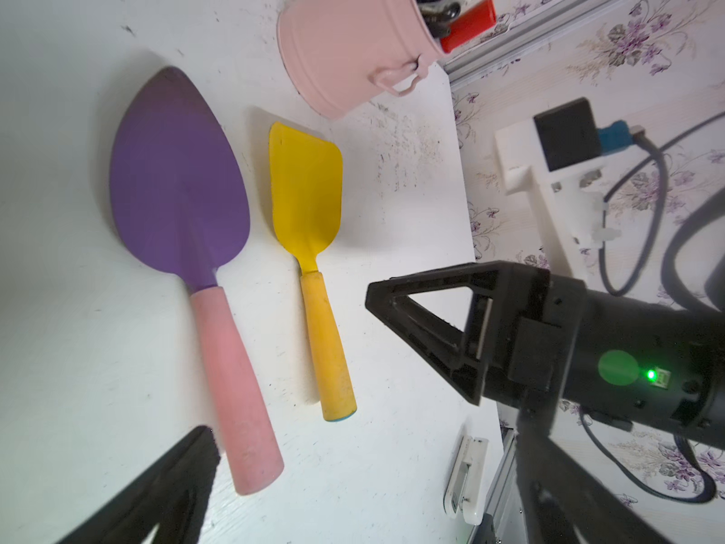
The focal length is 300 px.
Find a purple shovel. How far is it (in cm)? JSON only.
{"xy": [179, 197], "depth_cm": 17.0}
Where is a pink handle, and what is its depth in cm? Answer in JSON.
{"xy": [242, 414], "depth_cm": 16.2}
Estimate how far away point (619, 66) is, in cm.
52.7
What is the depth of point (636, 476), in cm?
56.9
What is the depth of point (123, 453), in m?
0.14
